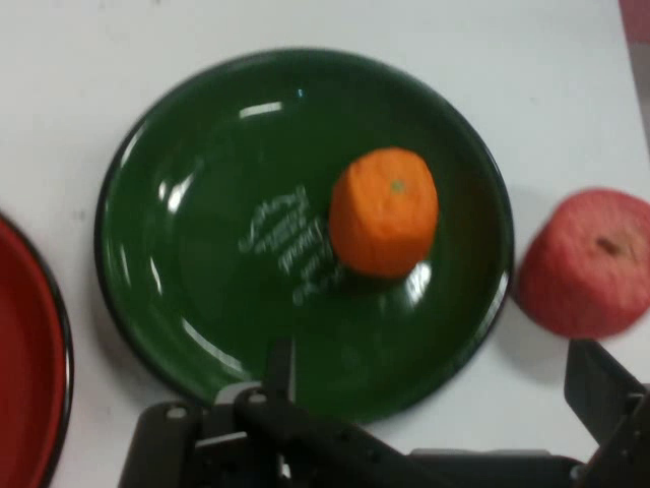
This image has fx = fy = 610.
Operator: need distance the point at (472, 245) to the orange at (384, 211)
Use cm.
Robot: 7
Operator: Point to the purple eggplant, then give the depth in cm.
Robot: Not found.
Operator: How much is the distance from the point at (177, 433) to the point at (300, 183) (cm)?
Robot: 26
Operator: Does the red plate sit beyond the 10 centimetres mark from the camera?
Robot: Yep.
